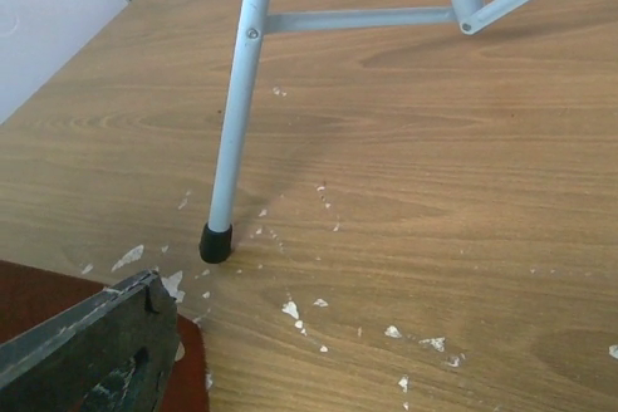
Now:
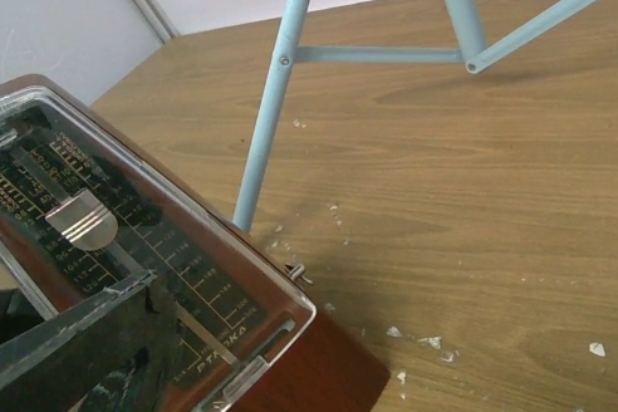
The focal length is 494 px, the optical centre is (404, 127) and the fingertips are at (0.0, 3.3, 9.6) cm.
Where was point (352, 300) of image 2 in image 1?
[345, 296]
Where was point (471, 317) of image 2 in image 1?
[477, 315]
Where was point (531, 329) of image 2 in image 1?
[544, 329]
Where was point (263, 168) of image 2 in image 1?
[238, 153]
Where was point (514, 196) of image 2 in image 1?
[518, 174]
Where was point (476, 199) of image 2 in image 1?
[476, 177]
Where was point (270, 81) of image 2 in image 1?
[238, 57]
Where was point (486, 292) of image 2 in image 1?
[492, 285]
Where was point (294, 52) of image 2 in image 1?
[263, 22]
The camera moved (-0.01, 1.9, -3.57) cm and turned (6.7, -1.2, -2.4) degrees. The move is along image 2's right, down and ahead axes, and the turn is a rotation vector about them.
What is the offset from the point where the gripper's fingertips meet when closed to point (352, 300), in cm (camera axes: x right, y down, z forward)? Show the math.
Match in image 1: (345, 296)
Lens distortion: small
With the camera's turn undone = (345, 296) rotated by (-6.7, 1.2, 2.4) degrees = (344, 360)
Disparity in y = 360 - 300 = 60 px
Pixels from centre = 360 - 127 = 233 px
Depth = (focal length * move down - pixels from centre * move ahead) / disparity = (494 * 1.9 - 233 * (-3.57)) / 60 = (938.6 - (-831.81)) / 60 = 1770.41 / 60 = 29.5 cm
Right of the camera = (x - centre x) * depth / focal length = (352 - 404) * 29.5 / 494 = -3.1 cm
Down from the camera = (y - centre y) * depth / focal length = (300 - 127) * 29.5 / 494 = 10.3 cm
Offset = (right, down, depth) - fingertips = (-3.1, 10.3, 29.5) - (0.0, 3.3, 9.6) = (-3.1, 7.0, 19.9) cm
Would closing now pinch that exact spot? no
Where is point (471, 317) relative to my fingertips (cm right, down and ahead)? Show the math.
Match in image 1: (477, 315)
Lens distortion: small
With the camera's turn undone = (477, 315) rotated by (-6.7, 1.2, 2.4) degrees = (482, 389)
Disparity in y = 389 - 317 = 72 px
Pixels from centre = 389 - 127 = 262 px
Depth = (focal length * move down - pixels from centre * move ahead) / disparity = (494 * 1.9 - 262 * (-3.57)) / 72 = (938.6 - (-935.34)) / 72 = 1873.94 / 72 = 26.0 cm
Right of the camera = (x - centre x) * depth / focal length = (471 - 404) * 26.0 / 494 = 3.5 cm
Down from the camera = (y - centre y) * depth / focal length = (317 - 127) * 26.0 / 494 = 10.0 cm
Offset = (right, down, depth) - fingertips = (3.5, 10.0, 26.0) - (0.0, 3.3, 9.6) = (3.5, 6.7, 16.4) cm
Would closing now pinch that exact spot? no
